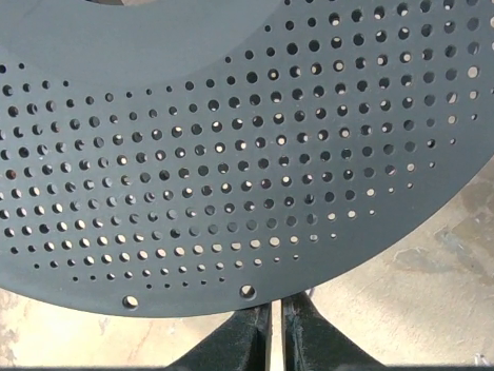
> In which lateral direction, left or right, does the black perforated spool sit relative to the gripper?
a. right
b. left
b. left
